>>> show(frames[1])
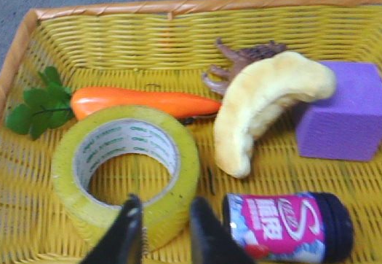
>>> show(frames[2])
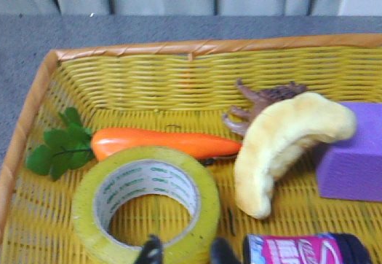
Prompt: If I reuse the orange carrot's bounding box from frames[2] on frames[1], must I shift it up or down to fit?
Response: up

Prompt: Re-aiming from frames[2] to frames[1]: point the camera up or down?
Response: down

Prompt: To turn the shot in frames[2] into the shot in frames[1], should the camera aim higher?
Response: no

